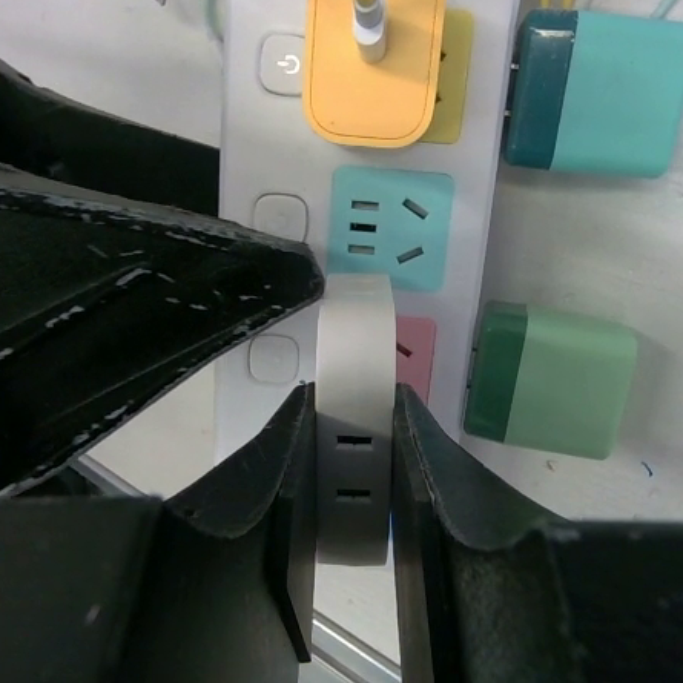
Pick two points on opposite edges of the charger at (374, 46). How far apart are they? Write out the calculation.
True span ≈ 3.3 cm
Endpoints: (306, 42), (441, 50)
Apparent span = √((441 - 306)² + (50 - 42)²) = 135 px
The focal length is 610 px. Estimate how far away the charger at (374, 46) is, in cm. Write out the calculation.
Depth = focal length × true span / apparent span = 610 × 3.3 / 135 = 14.9 cm
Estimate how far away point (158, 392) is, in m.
0.125
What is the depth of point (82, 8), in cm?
30.5
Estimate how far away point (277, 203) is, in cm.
17.1
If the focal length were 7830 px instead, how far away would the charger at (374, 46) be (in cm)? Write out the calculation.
Depth = focal length × true span / apparent span = 7830 × 3.3 / 135 = 191.4 cm
